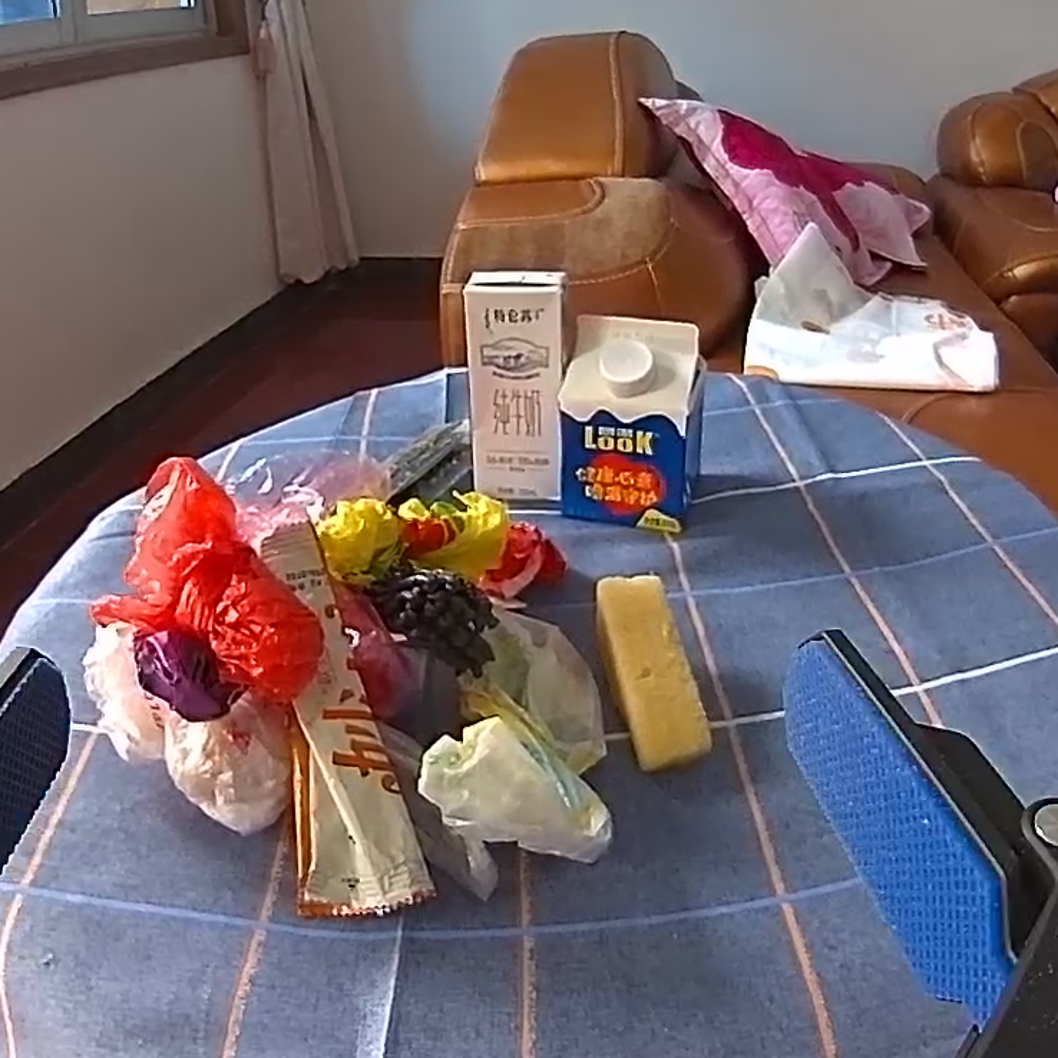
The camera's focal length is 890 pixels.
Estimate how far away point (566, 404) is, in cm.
47.6
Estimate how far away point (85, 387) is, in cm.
190.6
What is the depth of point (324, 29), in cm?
267.5
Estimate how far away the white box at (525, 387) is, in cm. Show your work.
Actual size ≈ 5.1 cm
Edge pixels: (469, 387), (559, 387)
Apparent size = 559 - 469 = 90 px
Distance = focal length · actual size / apparent size = 890 · 5.1 / 90 = 50.4 cm
